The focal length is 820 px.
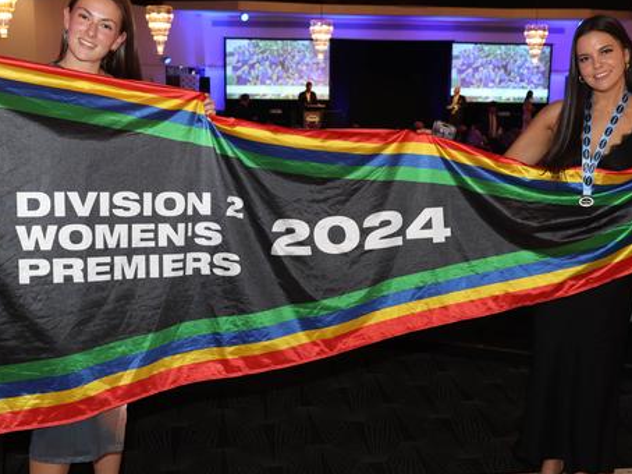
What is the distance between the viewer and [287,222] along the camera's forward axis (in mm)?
2533

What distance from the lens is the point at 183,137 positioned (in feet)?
7.84

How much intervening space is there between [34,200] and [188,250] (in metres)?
0.45

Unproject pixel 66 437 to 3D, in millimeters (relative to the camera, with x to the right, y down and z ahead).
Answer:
(-709, 567, 2322)

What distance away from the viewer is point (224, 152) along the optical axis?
2.44 meters

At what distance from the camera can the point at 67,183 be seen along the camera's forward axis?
7.38 ft

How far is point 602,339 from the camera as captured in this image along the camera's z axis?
109 inches

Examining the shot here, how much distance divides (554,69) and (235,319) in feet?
55.1

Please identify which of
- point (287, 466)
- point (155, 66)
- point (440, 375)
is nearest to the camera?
point (287, 466)

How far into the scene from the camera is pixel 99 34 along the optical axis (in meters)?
2.31

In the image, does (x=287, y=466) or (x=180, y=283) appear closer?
(x=180, y=283)

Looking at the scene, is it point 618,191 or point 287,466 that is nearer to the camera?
point 618,191

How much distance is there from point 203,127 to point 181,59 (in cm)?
1441

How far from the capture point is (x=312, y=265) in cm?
257

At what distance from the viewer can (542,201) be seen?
274 centimetres

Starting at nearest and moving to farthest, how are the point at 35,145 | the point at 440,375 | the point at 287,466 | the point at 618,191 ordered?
the point at 35,145, the point at 618,191, the point at 287,466, the point at 440,375

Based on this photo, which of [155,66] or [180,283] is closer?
[180,283]

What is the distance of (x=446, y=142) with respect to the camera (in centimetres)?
265

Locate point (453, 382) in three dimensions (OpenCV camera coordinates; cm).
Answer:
(71, 76, 428)

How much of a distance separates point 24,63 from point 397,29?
16.0 m

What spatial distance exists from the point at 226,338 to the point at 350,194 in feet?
1.94

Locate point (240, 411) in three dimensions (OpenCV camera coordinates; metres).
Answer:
(-0.35, 0.82, 3.82)

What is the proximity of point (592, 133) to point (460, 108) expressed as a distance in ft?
35.9
